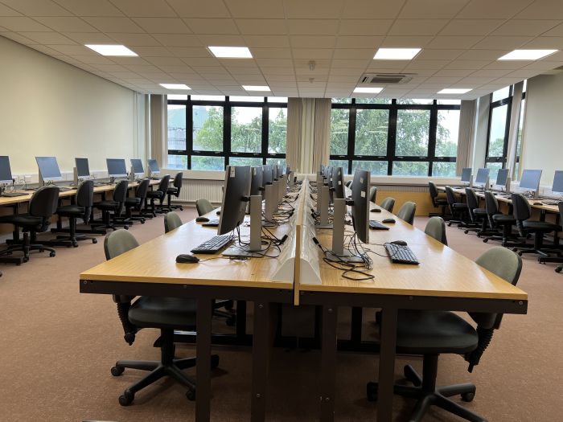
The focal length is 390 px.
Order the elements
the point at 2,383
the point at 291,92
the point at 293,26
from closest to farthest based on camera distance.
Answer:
the point at 2,383 < the point at 293,26 < the point at 291,92

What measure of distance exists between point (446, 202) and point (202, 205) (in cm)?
695

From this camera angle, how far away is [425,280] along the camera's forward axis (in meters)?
1.74

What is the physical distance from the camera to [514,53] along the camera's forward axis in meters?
5.45

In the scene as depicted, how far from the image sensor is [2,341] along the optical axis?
254 centimetres

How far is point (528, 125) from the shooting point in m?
7.50

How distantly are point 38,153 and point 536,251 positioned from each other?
7594 mm

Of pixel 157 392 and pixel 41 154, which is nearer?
pixel 157 392

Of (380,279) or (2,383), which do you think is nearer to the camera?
(380,279)

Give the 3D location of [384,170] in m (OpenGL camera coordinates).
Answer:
(2.66, 1.04, -10.06)

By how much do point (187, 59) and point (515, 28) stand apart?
448cm

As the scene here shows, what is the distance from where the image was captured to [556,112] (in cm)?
676

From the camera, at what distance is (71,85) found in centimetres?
688

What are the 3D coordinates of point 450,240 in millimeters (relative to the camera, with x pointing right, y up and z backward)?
(2844, -500, -6559)

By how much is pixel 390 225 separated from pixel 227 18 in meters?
2.97

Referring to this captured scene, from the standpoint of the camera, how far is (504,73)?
659 cm

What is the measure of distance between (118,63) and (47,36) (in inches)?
53.8

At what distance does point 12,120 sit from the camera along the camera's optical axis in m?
5.57

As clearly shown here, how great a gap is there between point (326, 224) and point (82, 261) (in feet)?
10.4

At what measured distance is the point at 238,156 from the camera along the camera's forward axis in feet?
33.3

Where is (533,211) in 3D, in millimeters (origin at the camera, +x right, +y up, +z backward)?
(4322, 0, -6691)

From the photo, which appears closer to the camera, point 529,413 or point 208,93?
point 529,413

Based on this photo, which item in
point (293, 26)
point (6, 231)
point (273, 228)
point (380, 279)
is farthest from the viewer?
point (6, 231)
